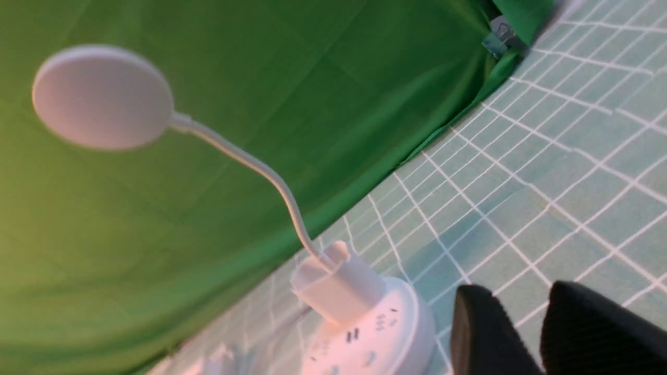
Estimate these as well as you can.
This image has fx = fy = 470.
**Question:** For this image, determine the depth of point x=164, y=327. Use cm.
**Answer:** approx. 72.3 cm

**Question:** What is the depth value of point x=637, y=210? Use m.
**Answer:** approx. 0.340 m

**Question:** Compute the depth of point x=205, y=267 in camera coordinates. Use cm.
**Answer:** approx. 69.9 cm

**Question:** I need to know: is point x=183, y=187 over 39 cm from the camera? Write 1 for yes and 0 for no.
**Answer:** 1

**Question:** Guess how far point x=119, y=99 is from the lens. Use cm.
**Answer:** approx. 30.4 cm

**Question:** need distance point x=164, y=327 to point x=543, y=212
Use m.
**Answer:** approx. 0.577 m

